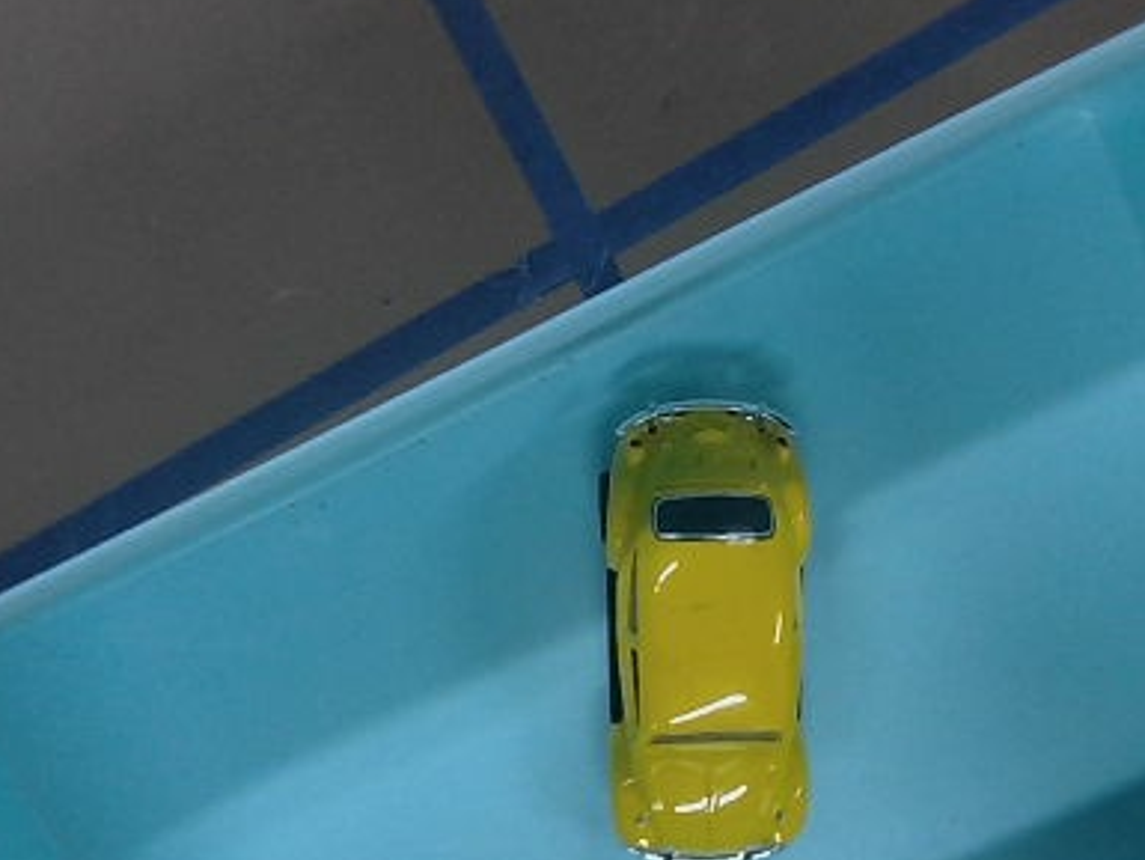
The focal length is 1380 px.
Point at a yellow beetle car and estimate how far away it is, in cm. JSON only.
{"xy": [703, 486], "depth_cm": 29.8}
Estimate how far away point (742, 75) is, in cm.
30.4
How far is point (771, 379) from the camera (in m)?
0.320
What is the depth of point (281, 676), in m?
0.336
